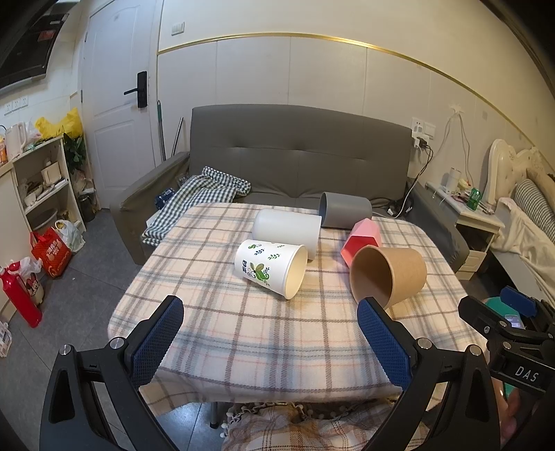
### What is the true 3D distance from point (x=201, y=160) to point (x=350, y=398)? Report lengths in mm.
1121 millimetres

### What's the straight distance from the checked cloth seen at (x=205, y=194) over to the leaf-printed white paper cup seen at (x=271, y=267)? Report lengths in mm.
703 millimetres

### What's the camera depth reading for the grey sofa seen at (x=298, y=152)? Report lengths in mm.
942 millimetres

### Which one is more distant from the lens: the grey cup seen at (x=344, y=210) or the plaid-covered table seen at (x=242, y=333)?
The grey cup

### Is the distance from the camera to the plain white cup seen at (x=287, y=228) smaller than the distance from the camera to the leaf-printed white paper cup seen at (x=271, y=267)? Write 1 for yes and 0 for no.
0

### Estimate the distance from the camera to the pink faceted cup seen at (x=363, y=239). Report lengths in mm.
297 millimetres

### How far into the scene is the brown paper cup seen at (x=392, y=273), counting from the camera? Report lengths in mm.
207 millimetres

